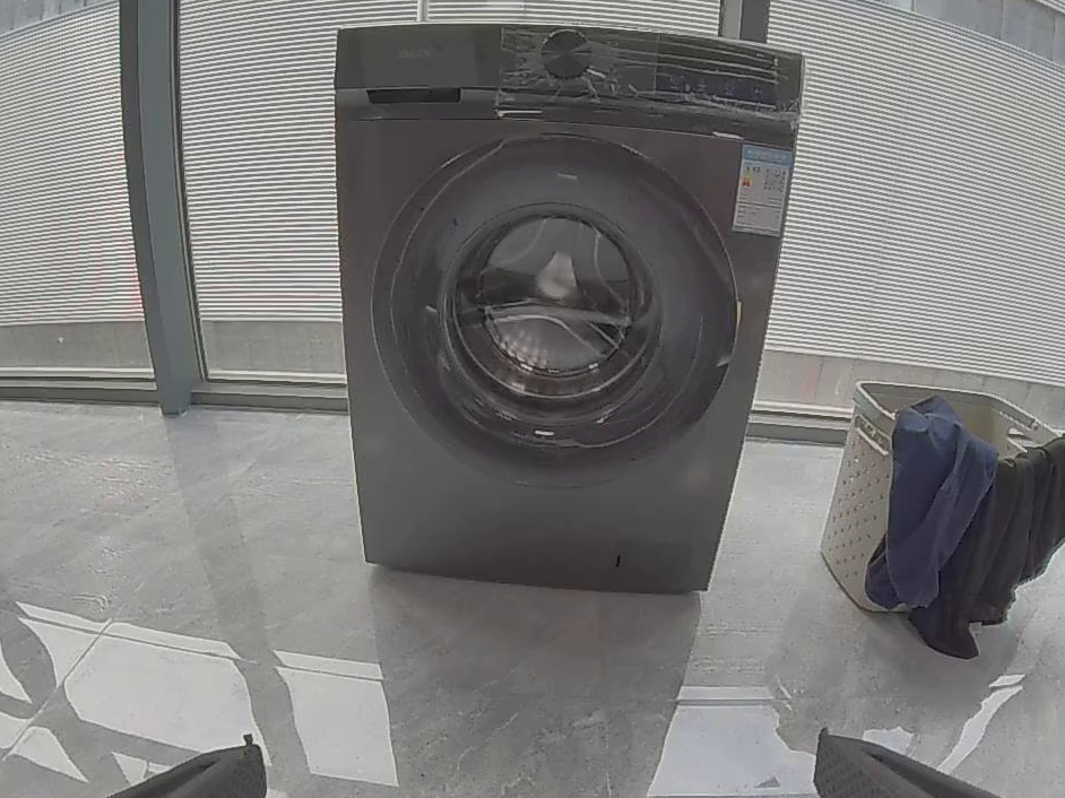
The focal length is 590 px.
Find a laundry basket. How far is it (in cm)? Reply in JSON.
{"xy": [856, 526], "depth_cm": 96.1}
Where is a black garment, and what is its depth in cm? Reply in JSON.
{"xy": [1044, 489], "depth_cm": 77.8}
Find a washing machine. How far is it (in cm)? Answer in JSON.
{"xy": [562, 206], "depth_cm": 69.0}
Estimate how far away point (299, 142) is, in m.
1.361
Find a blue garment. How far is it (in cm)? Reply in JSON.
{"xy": [946, 471], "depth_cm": 74.9}
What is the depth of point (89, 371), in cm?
167.1
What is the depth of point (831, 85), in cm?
124.6
